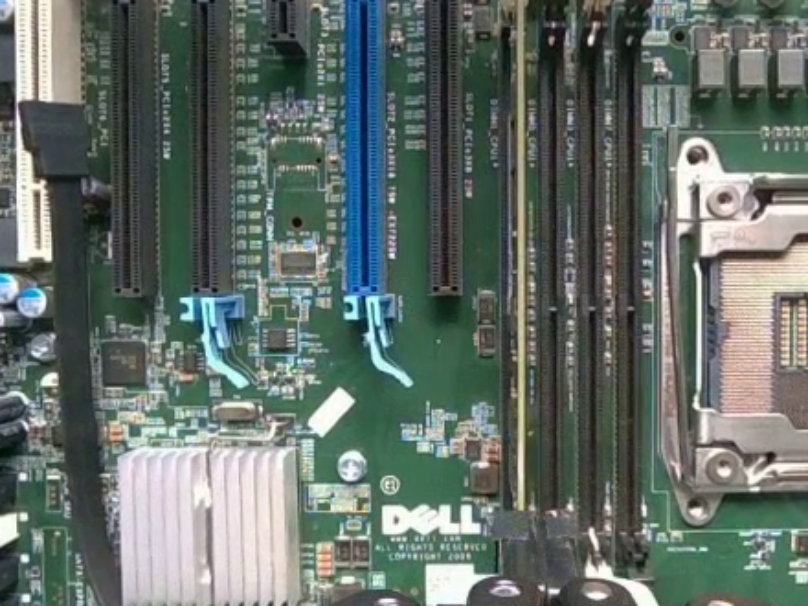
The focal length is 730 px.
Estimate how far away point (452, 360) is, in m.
0.194
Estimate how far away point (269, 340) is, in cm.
19.2
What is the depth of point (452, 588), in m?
0.195
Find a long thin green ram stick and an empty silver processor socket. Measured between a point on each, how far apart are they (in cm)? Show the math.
Long thin green ram stick: at (518, 250), depth ≈ 18.8 cm
Empty silver processor socket: at (803, 331), depth ≈ 19.2 cm
Gap across the image ≈ 7.9 cm
Depth gap = 19.2 - 18.8 = 0.4 cm
Distance = √(gap across the image² + depth gap²) = √(7.9² + 0.4²) = 7.9 cm
